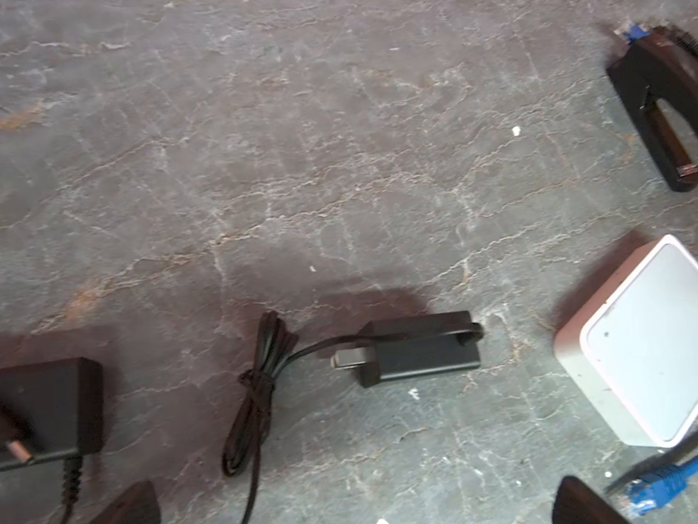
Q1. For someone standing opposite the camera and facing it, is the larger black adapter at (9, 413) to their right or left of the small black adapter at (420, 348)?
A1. right

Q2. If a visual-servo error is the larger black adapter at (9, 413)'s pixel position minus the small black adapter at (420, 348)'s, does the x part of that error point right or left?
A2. left

